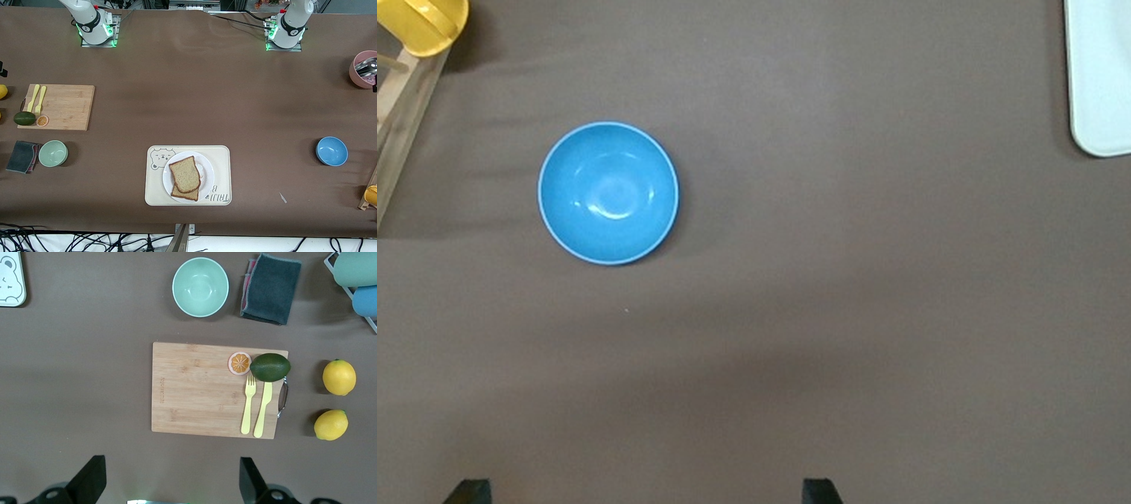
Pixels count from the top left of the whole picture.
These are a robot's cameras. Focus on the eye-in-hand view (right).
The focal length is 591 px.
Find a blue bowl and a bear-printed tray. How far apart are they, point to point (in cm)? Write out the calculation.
Blue bowl: pixel (609, 193), depth ≈ 59.8 cm
Bear-printed tray: pixel (1117, 40), depth ≈ 56.2 cm
Difference in the image plane ≈ 51.5 cm
Depth difference = 59.8 − 56.2 = 3.6 cm
Straight-line distance = √(difference in the image plane² + depth difference²) = √(51.5² + 3.6²) = 51.6 cm
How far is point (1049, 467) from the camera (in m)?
0.632
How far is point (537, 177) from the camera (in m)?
0.611
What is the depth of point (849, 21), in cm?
57.3
